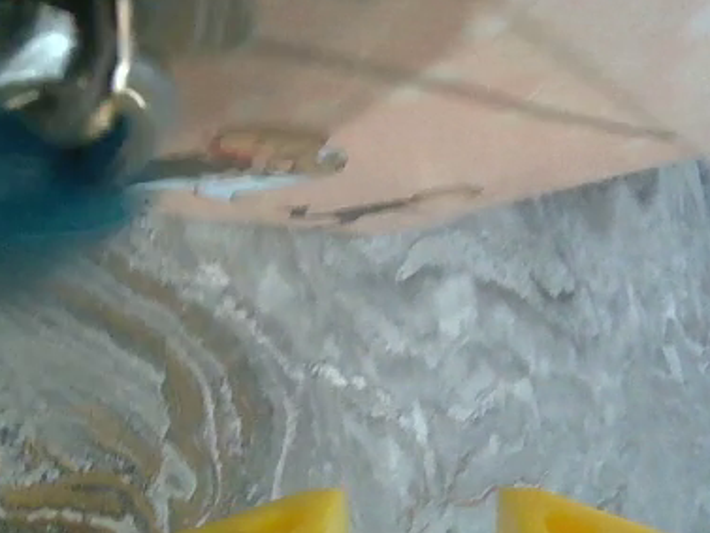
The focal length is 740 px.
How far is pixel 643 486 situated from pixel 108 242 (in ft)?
0.837

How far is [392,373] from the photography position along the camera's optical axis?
0.159m

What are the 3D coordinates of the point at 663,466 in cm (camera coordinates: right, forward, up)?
(13.9, 32.3, -9.0)

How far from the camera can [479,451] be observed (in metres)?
0.184

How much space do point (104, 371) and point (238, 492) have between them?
0.099 feet

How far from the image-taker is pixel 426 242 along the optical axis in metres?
0.181

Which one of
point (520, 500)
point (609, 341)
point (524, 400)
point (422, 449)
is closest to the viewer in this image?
point (520, 500)

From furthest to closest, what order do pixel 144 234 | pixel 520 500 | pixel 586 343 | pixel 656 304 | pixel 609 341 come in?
pixel 656 304 → pixel 609 341 → pixel 586 343 → pixel 144 234 → pixel 520 500

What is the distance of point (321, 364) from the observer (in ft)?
0.457

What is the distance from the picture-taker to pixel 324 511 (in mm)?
83

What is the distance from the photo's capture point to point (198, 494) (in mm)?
111

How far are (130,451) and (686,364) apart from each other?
0.365 metres

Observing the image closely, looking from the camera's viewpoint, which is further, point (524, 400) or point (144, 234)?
point (524, 400)

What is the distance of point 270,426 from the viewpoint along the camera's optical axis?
0.125 metres

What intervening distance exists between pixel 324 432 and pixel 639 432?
20.7 centimetres

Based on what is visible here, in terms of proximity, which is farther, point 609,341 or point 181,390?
point 609,341

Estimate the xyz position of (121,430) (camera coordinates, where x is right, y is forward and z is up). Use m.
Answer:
(-0.031, 0.102, -0.022)

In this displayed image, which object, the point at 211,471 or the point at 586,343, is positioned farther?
the point at 586,343

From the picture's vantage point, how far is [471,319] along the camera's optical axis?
19.3 cm

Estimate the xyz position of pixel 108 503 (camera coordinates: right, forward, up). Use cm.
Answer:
(-3.2, 9.9, -3.1)

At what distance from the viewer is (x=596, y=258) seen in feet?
0.958

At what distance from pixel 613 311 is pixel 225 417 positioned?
0.725 ft

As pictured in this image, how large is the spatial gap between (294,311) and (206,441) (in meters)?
0.031
